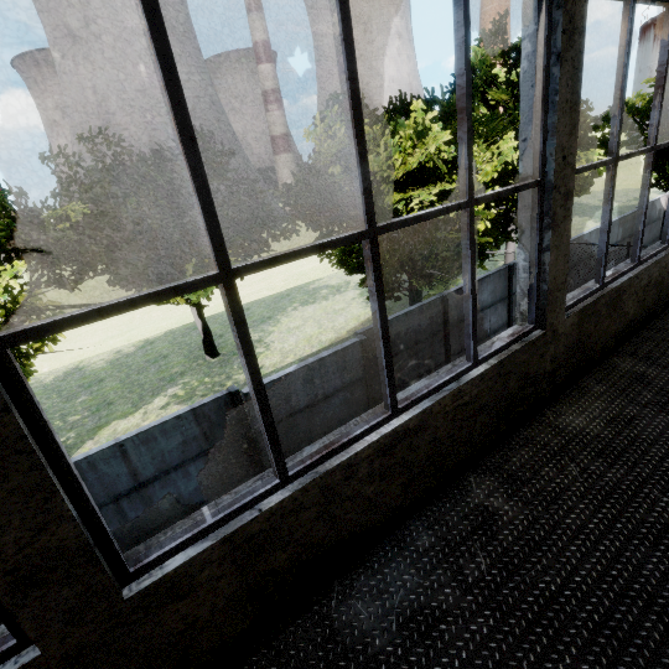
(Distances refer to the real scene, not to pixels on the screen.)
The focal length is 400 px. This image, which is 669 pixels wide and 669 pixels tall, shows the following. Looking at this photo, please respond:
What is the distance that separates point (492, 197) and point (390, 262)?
31.4 ft

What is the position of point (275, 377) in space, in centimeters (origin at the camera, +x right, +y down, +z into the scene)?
(-112, 82, 746)

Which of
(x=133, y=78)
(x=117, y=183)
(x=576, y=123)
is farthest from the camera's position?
(x=133, y=78)

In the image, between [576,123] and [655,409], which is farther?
[655,409]

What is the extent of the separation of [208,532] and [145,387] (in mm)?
16647

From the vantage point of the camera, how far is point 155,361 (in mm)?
19615

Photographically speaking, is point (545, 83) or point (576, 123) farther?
point (576, 123)

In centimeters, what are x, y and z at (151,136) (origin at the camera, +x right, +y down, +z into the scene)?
(-2637, -2835, 5817)

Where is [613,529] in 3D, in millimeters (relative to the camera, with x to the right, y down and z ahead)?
(1965, 1378, 2744)

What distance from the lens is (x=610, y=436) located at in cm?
358

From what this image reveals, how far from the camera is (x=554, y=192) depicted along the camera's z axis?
3.28m

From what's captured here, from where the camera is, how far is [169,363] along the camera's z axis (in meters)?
19.0

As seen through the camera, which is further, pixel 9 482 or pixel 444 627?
pixel 444 627

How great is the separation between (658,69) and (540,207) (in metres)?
2.42

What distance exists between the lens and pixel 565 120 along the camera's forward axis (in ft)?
10.3

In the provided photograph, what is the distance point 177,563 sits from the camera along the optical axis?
2.00 meters

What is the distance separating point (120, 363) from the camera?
2009 cm

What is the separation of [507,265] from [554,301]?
8501mm

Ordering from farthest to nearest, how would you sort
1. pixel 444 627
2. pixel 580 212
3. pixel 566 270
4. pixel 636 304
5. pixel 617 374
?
1. pixel 580 212
2. pixel 636 304
3. pixel 617 374
4. pixel 566 270
5. pixel 444 627

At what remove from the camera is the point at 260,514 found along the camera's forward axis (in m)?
2.23

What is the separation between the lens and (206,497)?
7361 mm

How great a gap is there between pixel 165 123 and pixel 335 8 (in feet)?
224

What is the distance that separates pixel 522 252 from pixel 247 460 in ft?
20.4
